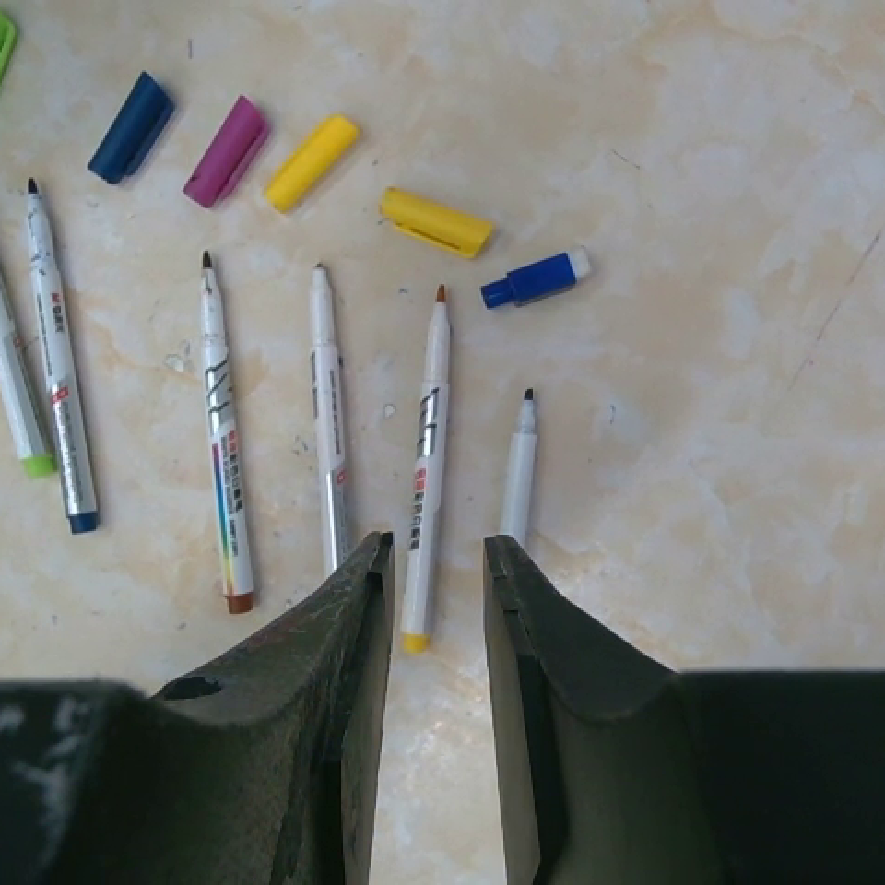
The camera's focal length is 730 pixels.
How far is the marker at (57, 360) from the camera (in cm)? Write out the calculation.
Real size ≈ 13.4 cm
Endpoints: (29, 179), (85, 531)
Size in pixels = sqrt((85 - 29)^2 + (531 - 179)^2) = 356 px
Depth = focal length * real size / size in pixels = 730 * 13.4 / 356 = 27.5 cm
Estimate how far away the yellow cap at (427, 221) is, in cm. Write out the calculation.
Real size ≈ 4.1 cm
Endpoints: (380, 204), (486, 242)
Size in pixels = sqrt((486 - 380)^2 + (242 - 204)^2) = 113 px
Depth = focal length * real size / size in pixels = 730 * 4.1 / 113 = 26.5 cm
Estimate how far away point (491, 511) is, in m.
0.272
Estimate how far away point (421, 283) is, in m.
0.271
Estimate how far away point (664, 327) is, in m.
0.269
